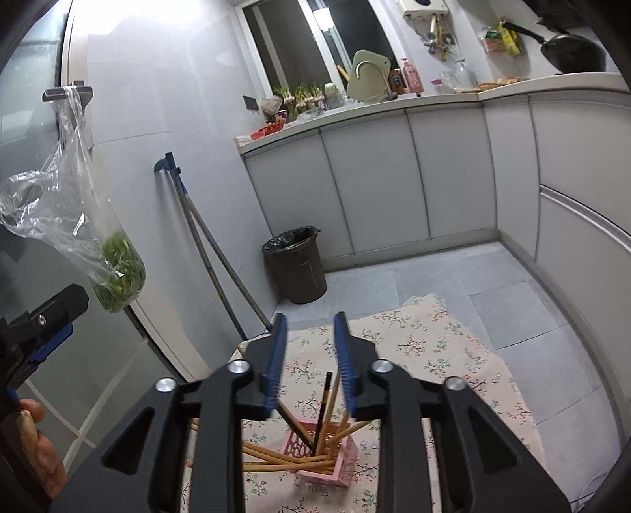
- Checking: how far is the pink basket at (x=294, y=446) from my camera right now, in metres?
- 0.25 m.
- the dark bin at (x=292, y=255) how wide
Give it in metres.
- 0.23 m.
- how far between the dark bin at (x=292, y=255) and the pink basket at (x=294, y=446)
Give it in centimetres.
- 83 cm.
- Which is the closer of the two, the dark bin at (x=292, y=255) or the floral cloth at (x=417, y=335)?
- The floral cloth.
